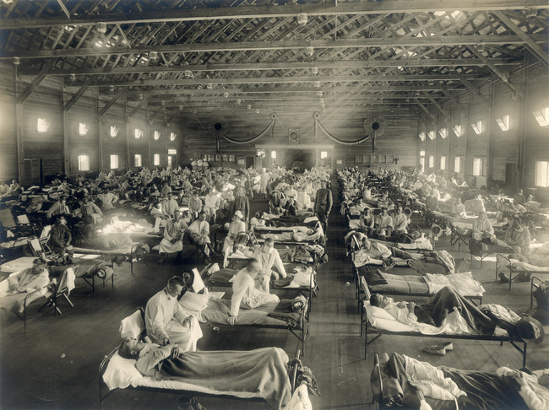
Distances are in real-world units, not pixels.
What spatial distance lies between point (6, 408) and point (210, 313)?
7.31 feet

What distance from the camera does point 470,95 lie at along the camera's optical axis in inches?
840

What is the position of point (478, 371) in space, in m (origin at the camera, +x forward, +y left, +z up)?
(3.70, -1.96, -1.60)

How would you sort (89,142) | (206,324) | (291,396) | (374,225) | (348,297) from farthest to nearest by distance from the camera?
(89,142) → (374,225) → (348,297) → (206,324) → (291,396)

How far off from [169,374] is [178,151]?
32.0 meters

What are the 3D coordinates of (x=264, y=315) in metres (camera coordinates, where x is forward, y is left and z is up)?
(4.91, 0.12, -1.40)

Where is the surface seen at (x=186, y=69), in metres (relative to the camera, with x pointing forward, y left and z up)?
(15.84, 3.62, 5.57)

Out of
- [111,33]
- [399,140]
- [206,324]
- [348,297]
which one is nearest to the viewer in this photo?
[206,324]

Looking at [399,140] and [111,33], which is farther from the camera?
[399,140]

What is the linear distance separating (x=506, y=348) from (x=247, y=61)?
1805 centimetres

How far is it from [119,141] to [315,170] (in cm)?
1299

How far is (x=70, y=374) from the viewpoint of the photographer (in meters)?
4.32

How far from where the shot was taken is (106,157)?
2358cm

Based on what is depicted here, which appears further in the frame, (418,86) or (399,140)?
(399,140)

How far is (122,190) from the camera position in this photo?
16.4 m

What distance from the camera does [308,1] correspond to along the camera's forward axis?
48.1 ft

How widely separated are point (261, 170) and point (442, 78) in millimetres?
12958

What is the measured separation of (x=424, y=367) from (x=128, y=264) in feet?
22.0

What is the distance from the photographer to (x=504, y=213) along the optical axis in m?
12.1

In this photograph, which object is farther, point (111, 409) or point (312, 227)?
point (312, 227)

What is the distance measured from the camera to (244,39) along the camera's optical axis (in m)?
14.8

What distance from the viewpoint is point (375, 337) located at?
5.09 meters

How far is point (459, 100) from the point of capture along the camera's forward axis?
23.2 meters
